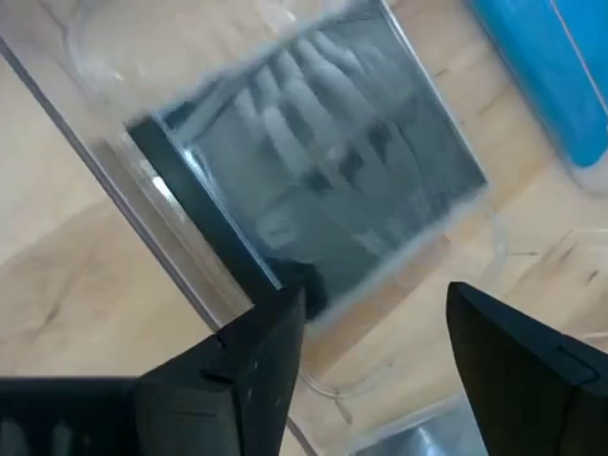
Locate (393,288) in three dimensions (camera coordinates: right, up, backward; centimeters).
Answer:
(4.9, -3.3, -22.2)

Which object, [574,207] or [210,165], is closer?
[210,165]

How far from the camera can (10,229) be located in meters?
0.182

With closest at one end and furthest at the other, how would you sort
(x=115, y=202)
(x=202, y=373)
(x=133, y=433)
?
(x=133, y=433), (x=202, y=373), (x=115, y=202)

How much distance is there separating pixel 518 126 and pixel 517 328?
0.215 m

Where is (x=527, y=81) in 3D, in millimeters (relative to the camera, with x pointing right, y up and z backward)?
(139, 91, -243)

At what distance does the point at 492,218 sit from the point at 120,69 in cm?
21.2

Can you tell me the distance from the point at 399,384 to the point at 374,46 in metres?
0.187

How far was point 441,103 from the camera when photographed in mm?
234

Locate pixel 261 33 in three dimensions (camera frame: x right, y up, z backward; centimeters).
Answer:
(-2.1, 9.8, -21.0)

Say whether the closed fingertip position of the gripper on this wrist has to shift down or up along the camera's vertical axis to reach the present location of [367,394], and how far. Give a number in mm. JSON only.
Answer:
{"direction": "down", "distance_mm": 69}

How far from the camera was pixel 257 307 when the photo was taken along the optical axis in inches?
3.54

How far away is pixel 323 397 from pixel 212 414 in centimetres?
17.2

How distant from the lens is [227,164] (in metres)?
0.202

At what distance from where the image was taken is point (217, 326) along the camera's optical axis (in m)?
0.199

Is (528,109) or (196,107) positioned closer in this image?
(196,107)

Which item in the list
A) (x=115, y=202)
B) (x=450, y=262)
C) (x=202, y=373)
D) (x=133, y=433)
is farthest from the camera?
(x=450, y=262)

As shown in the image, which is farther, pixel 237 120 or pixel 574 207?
pixel 574 207

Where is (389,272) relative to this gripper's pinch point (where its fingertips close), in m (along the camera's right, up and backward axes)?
(0.027, -0.004, -0.114)

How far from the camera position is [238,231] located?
202mm

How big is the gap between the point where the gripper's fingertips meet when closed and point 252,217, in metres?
0.109

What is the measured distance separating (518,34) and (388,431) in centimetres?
24.3

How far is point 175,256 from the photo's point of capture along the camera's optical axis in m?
0.197

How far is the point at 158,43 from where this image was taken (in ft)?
0.653

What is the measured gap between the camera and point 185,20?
0.202 metres

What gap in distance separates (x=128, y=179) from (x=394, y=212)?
0.133 metres

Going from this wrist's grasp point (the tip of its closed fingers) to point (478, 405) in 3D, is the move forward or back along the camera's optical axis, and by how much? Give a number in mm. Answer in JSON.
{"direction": "back", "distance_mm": 24}
